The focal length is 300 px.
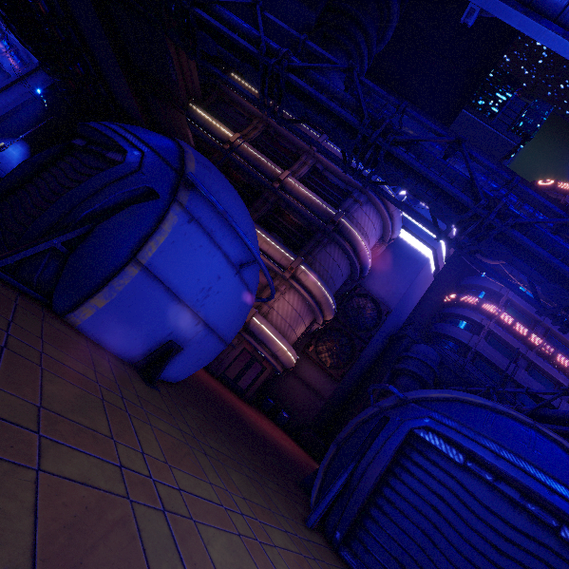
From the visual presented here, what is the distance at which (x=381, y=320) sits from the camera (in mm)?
28048

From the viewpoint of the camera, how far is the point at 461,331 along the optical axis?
32.9 m

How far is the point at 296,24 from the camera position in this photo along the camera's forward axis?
24.2 metres

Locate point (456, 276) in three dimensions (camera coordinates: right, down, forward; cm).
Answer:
(2211, -96, 3907)

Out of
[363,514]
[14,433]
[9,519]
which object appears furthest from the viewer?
[363,514]

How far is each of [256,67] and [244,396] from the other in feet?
61.1

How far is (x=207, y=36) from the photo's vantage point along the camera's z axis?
521 inches

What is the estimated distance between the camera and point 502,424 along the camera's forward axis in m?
6.79

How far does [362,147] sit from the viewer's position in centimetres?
1223

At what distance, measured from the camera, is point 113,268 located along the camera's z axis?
232 inches

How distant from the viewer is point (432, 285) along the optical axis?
38442 millimetres

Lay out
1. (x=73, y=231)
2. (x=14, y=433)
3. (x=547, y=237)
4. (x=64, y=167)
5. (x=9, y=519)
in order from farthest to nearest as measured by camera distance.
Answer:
(x=547, y=237), (x=64, y=167), (x=73, y=231), (x=14, y=433), (x=9, y=519)

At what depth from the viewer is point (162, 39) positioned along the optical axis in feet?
46.4

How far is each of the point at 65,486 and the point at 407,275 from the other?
31.8m

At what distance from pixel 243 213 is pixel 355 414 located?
21116mm

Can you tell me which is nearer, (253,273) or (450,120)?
(253,273)

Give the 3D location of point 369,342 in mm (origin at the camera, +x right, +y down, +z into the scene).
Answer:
(7671, 5274, 27556)

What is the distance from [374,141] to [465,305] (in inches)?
1186

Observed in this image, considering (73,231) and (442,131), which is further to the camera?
(442,131)

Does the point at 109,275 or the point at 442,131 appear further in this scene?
the point at 442,131

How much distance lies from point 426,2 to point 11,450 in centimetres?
6179

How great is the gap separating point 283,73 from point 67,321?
37.8 feet

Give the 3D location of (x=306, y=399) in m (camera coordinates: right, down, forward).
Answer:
(1.89, 9.99, 26.32)
